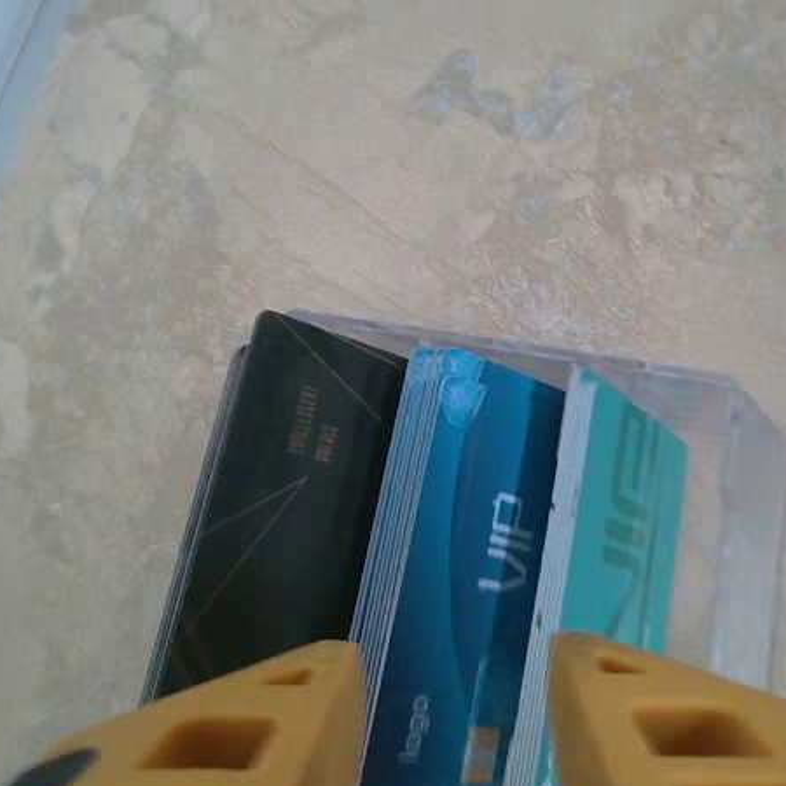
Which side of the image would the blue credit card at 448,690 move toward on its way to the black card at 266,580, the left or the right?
left
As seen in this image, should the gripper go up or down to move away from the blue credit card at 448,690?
up
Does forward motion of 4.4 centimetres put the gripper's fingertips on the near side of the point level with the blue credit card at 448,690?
No
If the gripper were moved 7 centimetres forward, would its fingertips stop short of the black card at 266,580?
No
